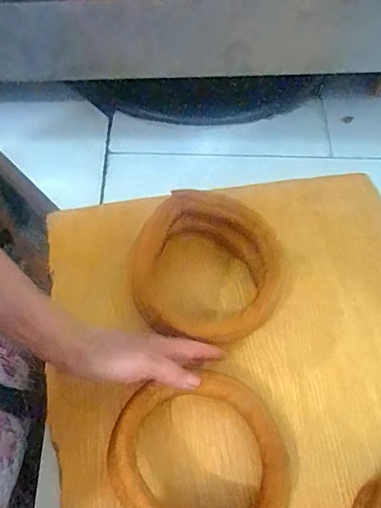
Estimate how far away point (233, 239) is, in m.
0.468
